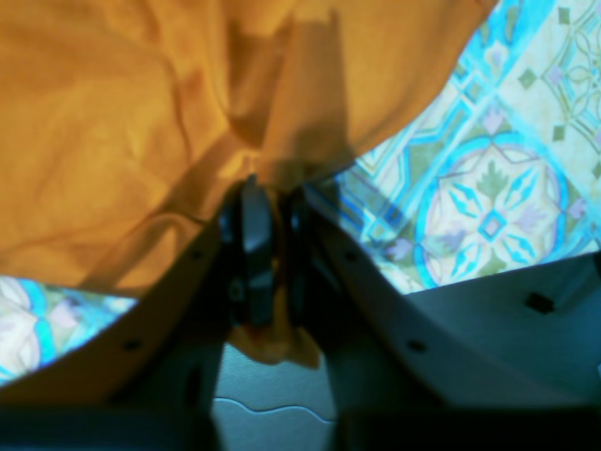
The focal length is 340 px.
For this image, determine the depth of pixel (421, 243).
Maybe 16.8 centimeters.
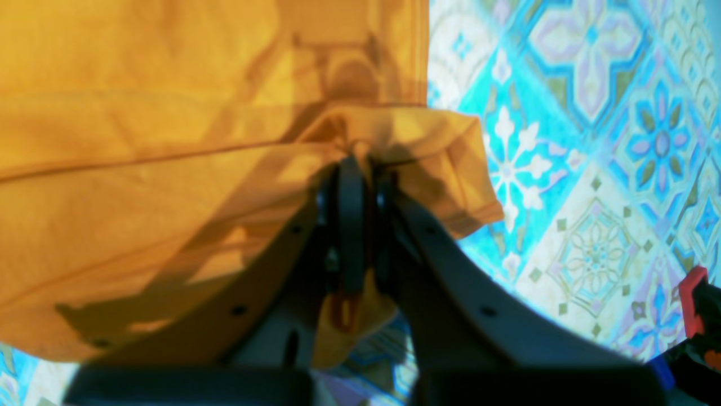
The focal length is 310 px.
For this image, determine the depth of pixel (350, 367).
Maybe 14.9 centimeters.
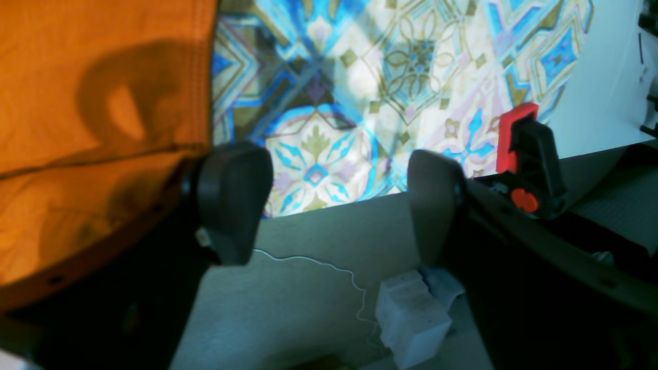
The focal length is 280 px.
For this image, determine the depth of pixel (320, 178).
Maybe 17.5 centimeters.
